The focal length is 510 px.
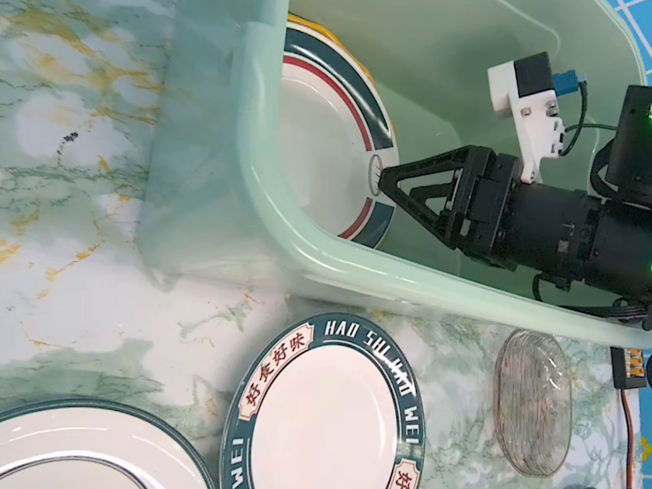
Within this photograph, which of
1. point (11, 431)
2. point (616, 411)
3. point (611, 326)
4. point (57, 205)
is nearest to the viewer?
point (11, 431)

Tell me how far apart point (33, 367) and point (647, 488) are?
2.721 feet

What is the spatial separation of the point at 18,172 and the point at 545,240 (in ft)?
1.04

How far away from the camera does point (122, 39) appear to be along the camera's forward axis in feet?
1.17

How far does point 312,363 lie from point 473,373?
20.0 centimetres

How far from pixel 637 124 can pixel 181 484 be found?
0.34m

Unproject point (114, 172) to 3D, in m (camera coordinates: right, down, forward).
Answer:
(-0.128, -0.043, 0.341)

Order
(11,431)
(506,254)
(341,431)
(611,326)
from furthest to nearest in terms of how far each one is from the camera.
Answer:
(341,431) → (506,254) → (611,326) → (11,431)

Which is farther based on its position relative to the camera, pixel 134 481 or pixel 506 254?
pixel 506 254

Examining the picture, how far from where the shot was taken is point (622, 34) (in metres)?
0.40

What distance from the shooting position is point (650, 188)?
10.95 inches

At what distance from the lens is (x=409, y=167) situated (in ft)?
1.28

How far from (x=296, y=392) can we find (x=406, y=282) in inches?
8.10

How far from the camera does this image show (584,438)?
24.06 inches

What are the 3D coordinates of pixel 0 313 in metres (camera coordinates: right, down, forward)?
(-0.167, 0.033, 0.297)

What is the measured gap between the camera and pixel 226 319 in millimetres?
368

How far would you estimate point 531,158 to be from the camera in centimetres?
34.2

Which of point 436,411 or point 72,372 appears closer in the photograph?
point 72,372

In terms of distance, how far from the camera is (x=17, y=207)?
1.013 feet

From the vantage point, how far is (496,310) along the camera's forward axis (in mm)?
237

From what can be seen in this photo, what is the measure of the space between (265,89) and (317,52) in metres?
0.26

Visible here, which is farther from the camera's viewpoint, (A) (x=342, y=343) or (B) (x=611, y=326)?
(A) (x=342, y=343)

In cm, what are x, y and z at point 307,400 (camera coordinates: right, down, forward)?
(-1.0, 10.7, 38.8)
